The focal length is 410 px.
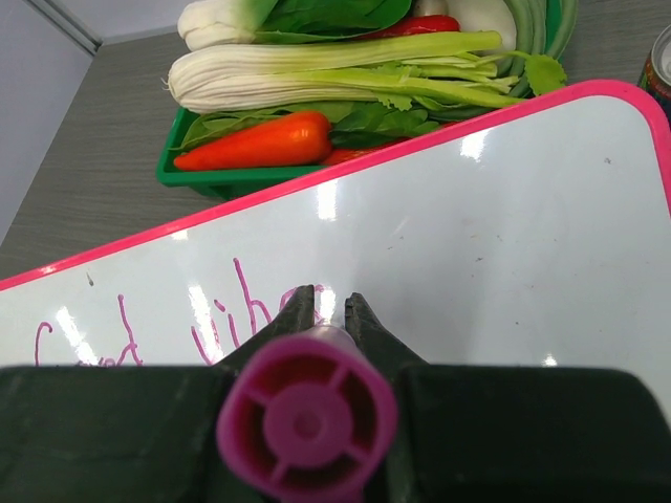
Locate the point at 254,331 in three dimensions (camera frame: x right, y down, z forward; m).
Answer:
(-0.041, 0.040, 0.203)

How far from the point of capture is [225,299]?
0.205 meters

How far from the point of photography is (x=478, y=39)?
308mm

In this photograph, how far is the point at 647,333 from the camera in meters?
0.155

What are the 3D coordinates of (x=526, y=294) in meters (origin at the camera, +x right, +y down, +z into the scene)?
(0.076, 0.018, 0.165)

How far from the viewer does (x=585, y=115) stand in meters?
0.153

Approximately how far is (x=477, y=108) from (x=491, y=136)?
166mm

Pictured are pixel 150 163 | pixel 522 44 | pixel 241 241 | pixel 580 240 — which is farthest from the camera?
pixel 150 163

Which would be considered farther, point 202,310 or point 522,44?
point 522,44

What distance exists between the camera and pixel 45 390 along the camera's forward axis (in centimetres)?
3.3

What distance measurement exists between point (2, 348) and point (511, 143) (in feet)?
1.013

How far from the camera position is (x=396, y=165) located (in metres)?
0.174

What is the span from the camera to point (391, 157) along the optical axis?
0.572 feet

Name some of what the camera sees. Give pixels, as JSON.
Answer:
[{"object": "can", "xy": [661, 63]}, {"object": "magenta marker", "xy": [306, 420]}]

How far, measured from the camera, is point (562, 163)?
157mm

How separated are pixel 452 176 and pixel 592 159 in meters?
0.052

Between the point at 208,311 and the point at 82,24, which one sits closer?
the point at 208,311

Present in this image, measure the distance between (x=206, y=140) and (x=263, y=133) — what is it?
0.262 ft
